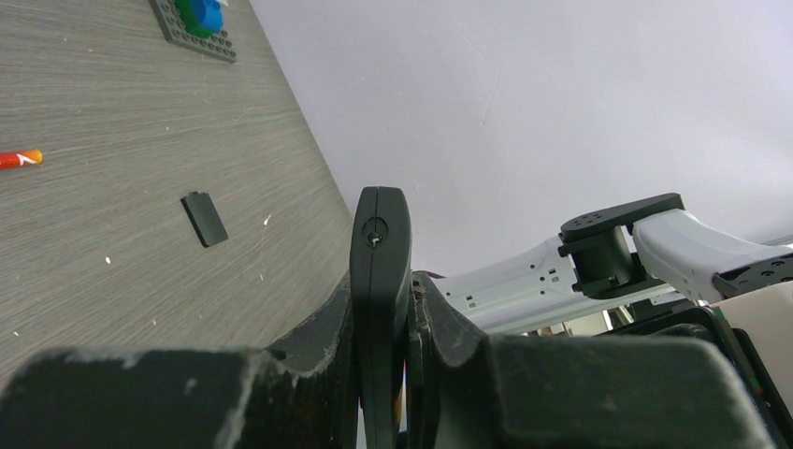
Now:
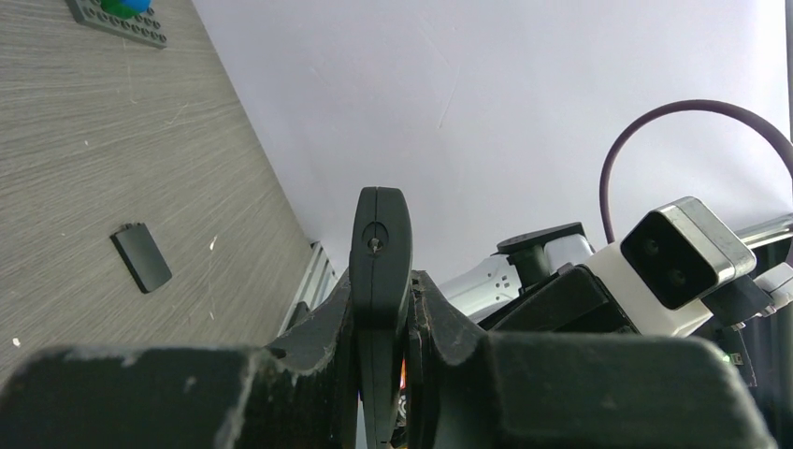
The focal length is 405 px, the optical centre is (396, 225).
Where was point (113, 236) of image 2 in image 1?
[183, 199]
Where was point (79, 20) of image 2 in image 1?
[169, 39]
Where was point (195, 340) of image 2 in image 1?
[246, 293]
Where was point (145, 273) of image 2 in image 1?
[206, 231]
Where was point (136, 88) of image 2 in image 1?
[209, 91]
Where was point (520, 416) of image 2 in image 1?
on the gripper
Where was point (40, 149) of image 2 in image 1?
[134, 129]
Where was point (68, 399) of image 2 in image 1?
on the gripper
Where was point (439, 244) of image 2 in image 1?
[487, 239]
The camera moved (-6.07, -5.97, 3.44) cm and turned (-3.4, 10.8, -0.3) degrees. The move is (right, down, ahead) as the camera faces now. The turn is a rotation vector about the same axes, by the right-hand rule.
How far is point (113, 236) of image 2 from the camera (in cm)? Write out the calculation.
Match in image 1: (183, 199)
Lens distortion: small
With the camera's turn undone = (183, 199) rotated by (3.4, -10.8, 0.3) degrees = (72, 168)
Shift in y = 168 - 236 = -68 px
Pixels from centre = 168 - 225 = -57 px
Depth = (focal length × move down - pixels from centre × move ahead) / shift = (405 × (-5.97) - (-57) × 3.44) / (-68) = (-2417.85 - (-196.08)) / (-68) = -2221.77 / (-68) = 32.7 cm
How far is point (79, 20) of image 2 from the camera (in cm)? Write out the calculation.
Match in image 1: (169, 39)
Lens distortion: small
With the camera's turn undone = (169, 39) rotated by (3.4, -10.8, 0.3) degrees = (46, -22)
Shift in y = -22 - 20 = -42 px
Pixels from centre = -22 - 225 = -247 px
Depth = (focal length × move down - pixels from centre × move ahead) / shift = (405 × (-5.97) - (-247) × 3.44) / (-42) = (-2417.85 - (-849.68)) / (-42) = -1568.17 / (-42) = 37.3 cm
